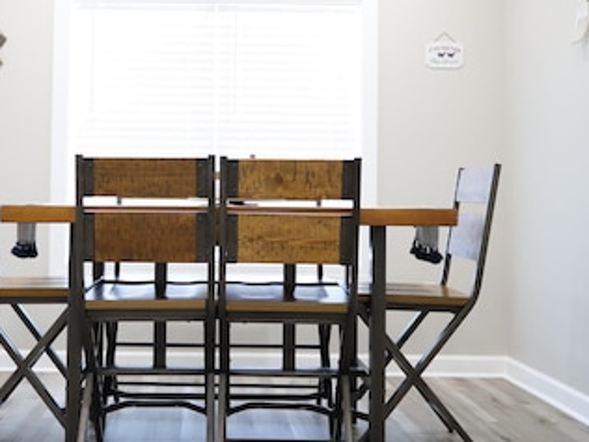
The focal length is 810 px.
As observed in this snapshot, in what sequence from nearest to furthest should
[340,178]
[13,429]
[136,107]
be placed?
1. [340,178]
2. [13,429]
3. [136,107]

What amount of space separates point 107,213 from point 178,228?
0.73 feet

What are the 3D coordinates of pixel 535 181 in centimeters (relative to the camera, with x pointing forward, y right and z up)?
(403, 114, 19)

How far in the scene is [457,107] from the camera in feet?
14.3

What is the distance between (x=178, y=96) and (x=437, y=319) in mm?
1804

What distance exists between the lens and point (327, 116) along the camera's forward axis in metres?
4.36

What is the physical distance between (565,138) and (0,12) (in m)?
2.84

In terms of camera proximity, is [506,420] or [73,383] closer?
[73,383]

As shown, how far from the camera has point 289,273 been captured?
3335mm

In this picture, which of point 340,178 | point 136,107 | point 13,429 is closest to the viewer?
point 340,178

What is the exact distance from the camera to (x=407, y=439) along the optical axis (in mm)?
3069

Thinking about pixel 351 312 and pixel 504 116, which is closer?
pixel 351 312

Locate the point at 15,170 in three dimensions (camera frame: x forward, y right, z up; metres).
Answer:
(4.10, -1.45, 0.26)

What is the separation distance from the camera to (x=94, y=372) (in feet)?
8.49

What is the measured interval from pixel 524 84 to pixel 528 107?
0.13 metres

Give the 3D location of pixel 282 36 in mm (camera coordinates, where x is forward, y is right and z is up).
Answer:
(4315, -67, 989)

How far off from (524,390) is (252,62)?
2.11 meters

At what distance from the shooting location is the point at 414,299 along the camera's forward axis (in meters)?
2.78

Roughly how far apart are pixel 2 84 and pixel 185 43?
0.99 meters

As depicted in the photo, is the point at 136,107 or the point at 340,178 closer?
the point at 340,178

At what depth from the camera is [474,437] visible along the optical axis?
316 cm

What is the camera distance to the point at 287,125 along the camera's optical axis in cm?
433

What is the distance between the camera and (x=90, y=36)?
420 cm
